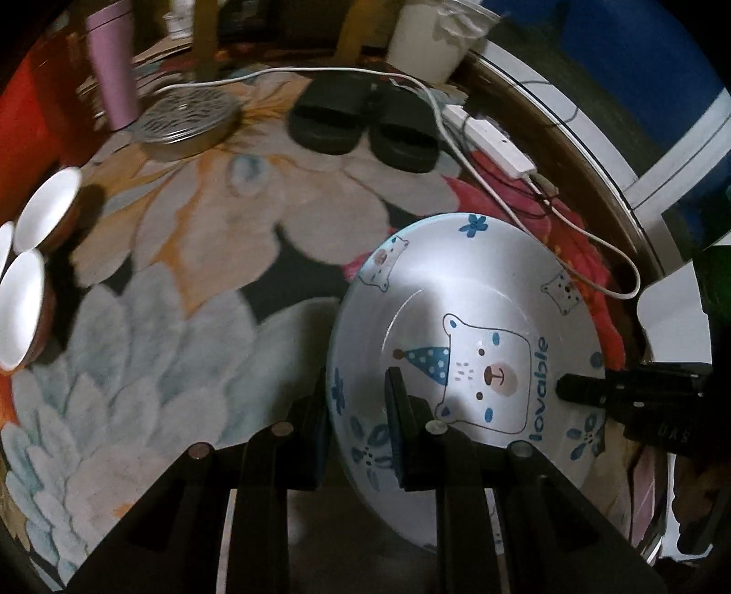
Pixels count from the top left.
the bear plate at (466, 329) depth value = 0.15 metres
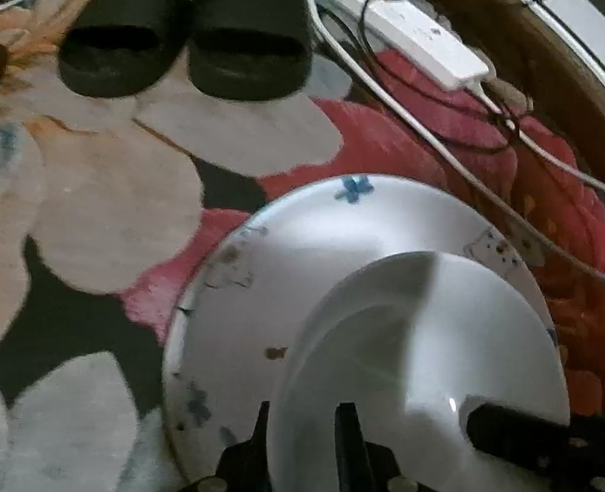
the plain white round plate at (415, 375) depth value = 0.13 metres
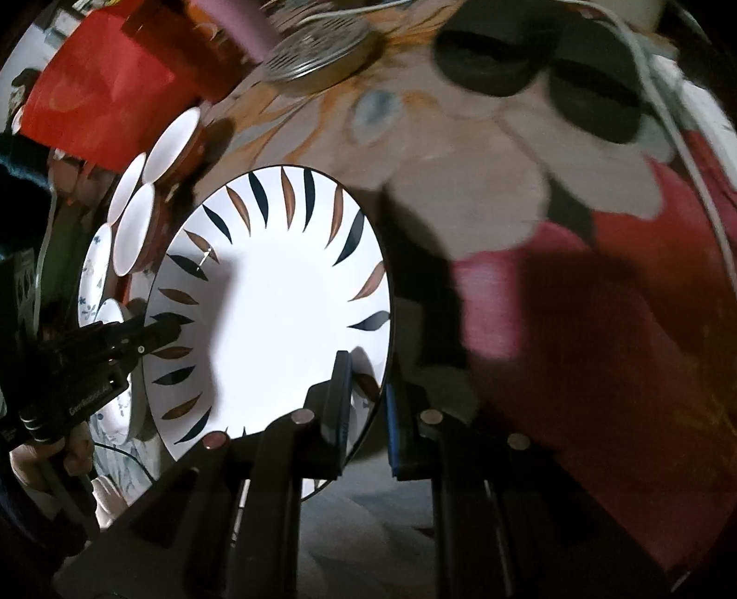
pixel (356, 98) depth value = 0.22 metres
